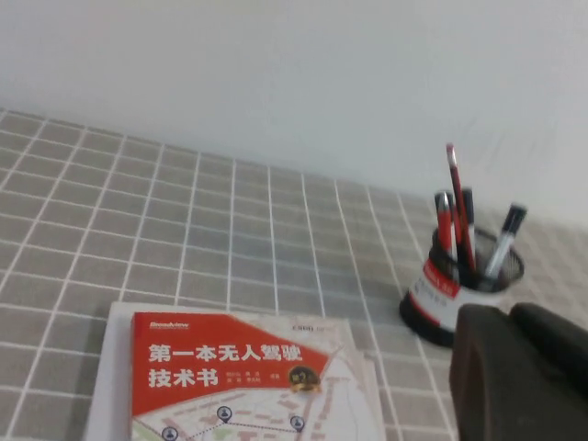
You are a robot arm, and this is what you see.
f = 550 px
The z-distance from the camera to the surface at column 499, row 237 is 50.8 centimetres.
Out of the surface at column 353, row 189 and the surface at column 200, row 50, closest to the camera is the surface at column 200, row 50.
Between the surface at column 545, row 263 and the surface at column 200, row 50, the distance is 52.4 centimetres.
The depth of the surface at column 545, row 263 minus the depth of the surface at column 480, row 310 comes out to 63.9 centimetres.
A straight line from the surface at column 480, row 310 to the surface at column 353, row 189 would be 68.1 centimetres long.
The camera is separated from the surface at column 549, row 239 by 80.8 centimetres.
